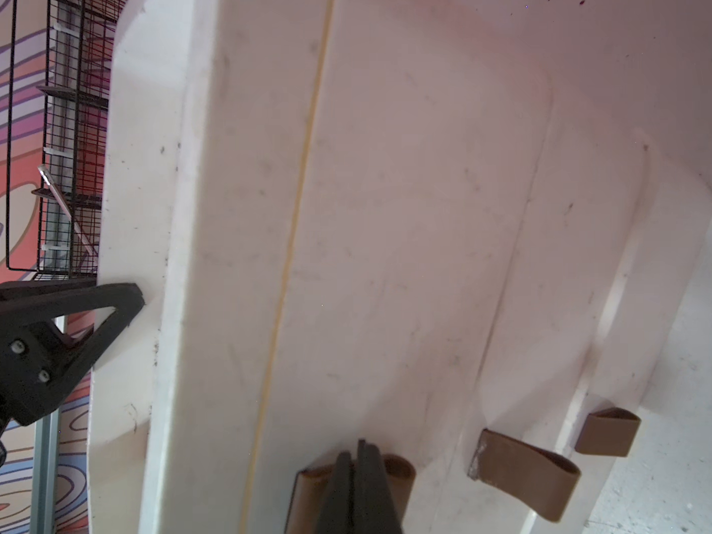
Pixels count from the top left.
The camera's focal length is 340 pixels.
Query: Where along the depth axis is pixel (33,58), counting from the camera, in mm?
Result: approximately 433 mm
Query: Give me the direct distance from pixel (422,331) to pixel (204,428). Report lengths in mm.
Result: approximately 60 mm
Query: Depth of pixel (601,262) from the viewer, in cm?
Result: approximately 13.6 cm
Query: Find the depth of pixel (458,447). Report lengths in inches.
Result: approximately 4.8 in
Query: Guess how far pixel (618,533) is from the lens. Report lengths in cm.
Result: approximately 19.9 cm
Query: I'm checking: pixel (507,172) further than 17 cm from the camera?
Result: nope
